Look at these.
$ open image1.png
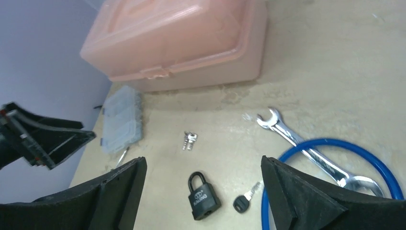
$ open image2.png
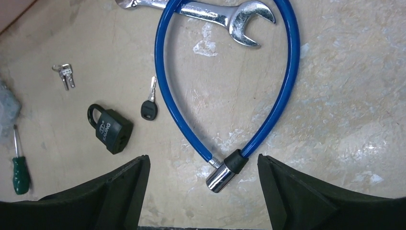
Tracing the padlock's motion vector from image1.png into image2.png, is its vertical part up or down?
Up.
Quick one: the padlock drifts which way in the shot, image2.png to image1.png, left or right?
Right.
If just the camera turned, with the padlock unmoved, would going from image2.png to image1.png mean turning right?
No.
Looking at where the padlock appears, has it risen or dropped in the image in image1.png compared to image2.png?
Dropped.
